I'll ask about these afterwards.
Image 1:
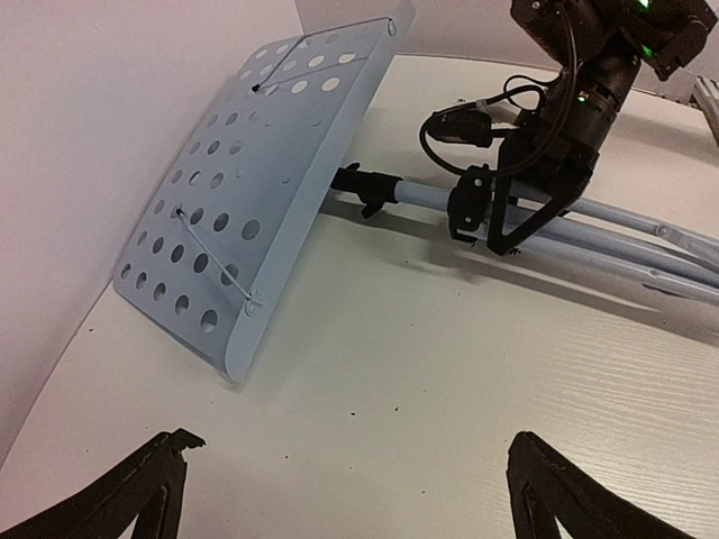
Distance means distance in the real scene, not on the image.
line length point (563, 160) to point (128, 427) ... 42.1 cm
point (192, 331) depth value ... 29.6 cm
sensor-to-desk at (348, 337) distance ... 30.8 cm
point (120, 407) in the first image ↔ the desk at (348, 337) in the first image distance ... 23.1 cm
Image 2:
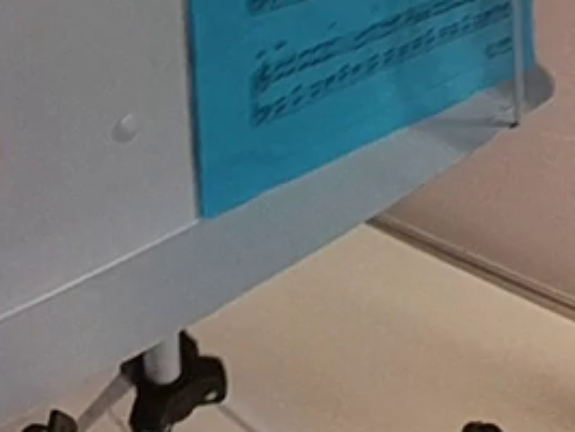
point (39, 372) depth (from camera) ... 20.7 cm
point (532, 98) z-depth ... 35.0 cm
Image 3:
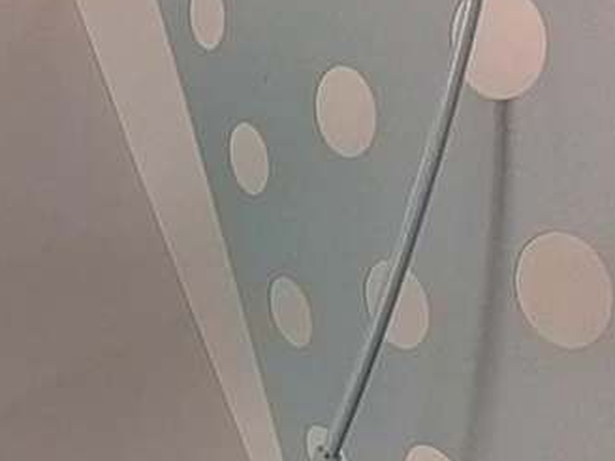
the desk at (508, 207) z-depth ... 11.2 cm
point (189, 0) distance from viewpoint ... 17.5 cm
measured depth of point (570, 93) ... 9.7 cm
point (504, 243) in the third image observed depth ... 11.4 cm
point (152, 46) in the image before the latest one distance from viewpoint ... 21.2 cm
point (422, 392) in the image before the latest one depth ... 73.8 cm
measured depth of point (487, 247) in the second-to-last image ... 89.7 cm
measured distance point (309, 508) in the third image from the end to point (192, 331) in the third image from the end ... 16.7 cm
